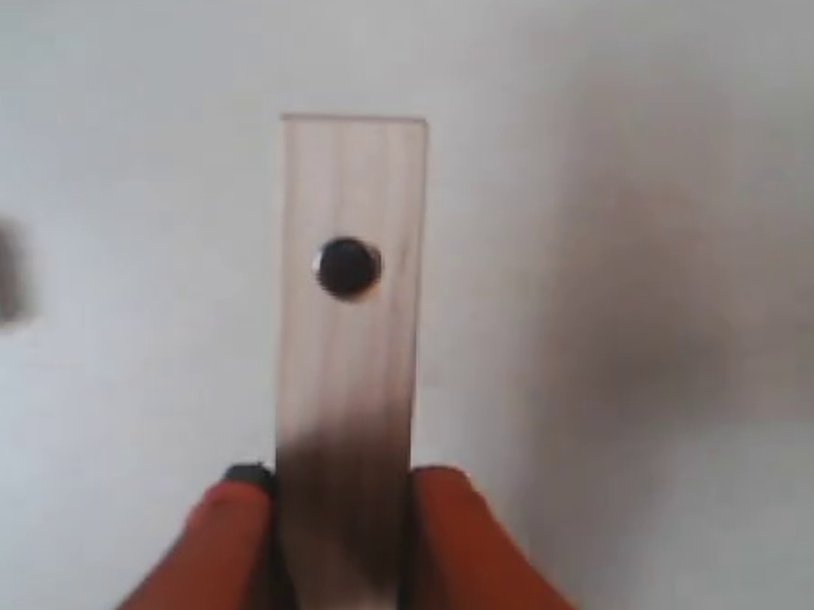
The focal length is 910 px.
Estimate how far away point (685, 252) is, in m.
0.152
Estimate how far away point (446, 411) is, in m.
0.164
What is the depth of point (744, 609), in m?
0.165
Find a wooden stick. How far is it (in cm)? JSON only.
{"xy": [354, 170], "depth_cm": 9.8}
